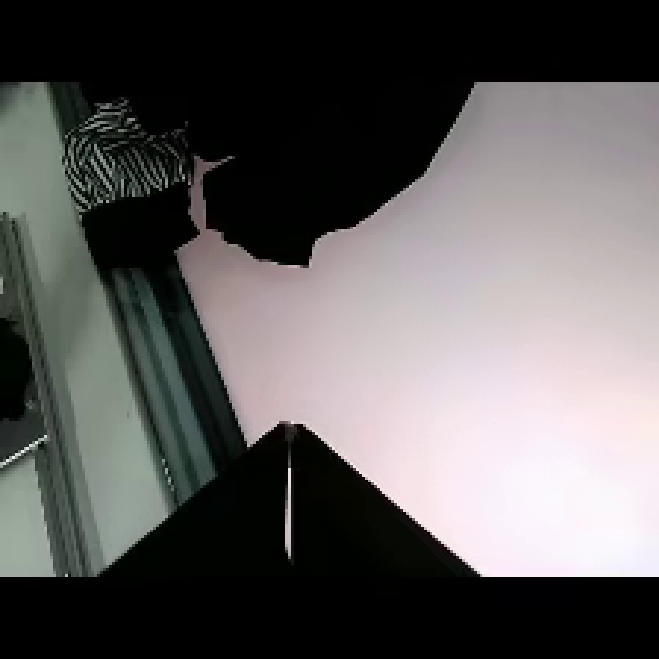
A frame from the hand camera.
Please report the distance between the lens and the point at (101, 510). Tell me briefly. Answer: The camera is 21.4 inches from the point at (101, 510).
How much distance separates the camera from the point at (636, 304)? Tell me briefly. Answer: It's roughly 17.4 inches from the lens.
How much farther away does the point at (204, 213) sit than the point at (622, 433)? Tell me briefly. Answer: Depth difference is 9.4 inches.
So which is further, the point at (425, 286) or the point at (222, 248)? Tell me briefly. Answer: Farther: the point at (222, 248)
